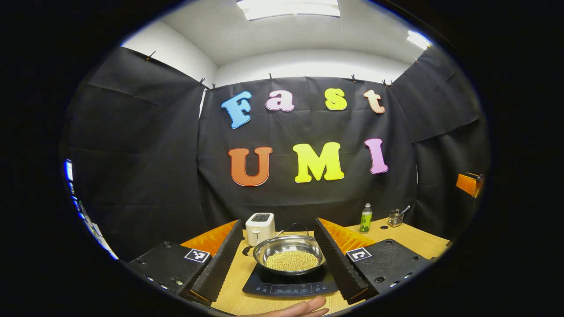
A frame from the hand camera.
| the toaster at <260, 228> to point <396, 197> dist (cm) | 94.1 |
| the pot depth value (cm) | 43.3 |
